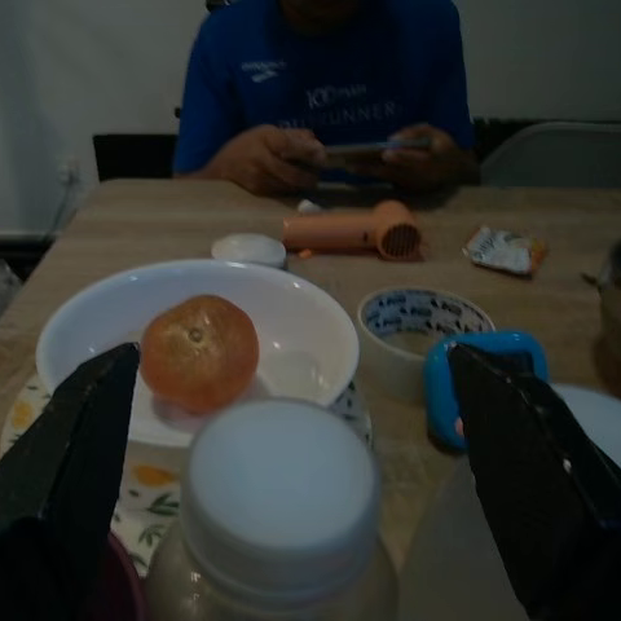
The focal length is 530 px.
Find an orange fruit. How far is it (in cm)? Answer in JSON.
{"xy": [199, 353], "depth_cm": 25.1}
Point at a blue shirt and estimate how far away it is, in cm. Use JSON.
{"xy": [320, 79], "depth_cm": 74.6}
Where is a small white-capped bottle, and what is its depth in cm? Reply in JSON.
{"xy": [280, 511], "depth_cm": 9.3}
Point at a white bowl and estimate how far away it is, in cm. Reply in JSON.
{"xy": [295, 337], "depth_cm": 30.5}
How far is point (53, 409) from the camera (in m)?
0.08
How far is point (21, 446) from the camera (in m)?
0.07
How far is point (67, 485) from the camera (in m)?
0.07
